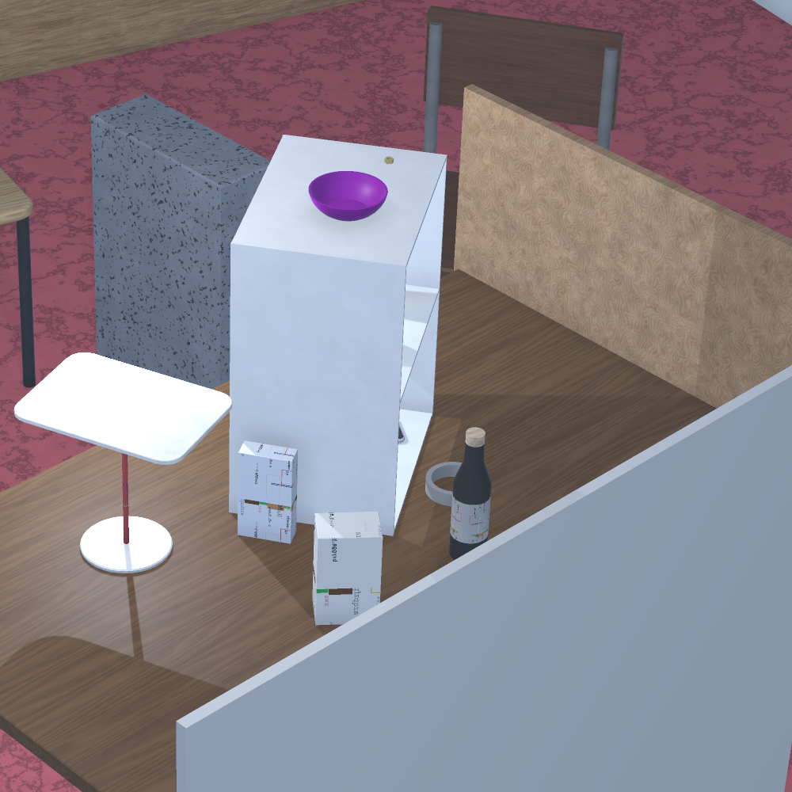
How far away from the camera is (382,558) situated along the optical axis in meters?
4.405

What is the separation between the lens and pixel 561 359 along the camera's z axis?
491.2 cm

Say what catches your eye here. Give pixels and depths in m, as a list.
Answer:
- bowl [348,195]: 4.337 m
- bottle [470,498]: 4.333 m

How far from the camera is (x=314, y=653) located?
3813 millimetres

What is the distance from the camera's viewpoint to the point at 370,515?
422.1 centimetres

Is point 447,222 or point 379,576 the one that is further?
point 447,222

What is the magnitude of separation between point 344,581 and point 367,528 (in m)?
0.092

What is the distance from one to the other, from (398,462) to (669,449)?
1.788ft

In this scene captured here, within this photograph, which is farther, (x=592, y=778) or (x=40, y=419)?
(x=592, y=778)

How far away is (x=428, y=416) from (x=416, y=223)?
0.541 m

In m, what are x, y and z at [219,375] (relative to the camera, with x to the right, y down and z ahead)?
(-0.368, -0.042, 5.801)

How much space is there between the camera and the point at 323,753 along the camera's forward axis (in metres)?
3.932

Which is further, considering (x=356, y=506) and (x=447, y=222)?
(x=447, y=222)

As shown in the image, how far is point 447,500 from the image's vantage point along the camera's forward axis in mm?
4525

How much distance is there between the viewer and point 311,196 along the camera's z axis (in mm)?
4267

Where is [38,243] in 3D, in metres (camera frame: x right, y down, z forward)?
(-0.861, -0.367, 6.698)

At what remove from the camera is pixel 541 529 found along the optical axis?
409.7 cm

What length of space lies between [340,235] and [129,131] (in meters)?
1.580
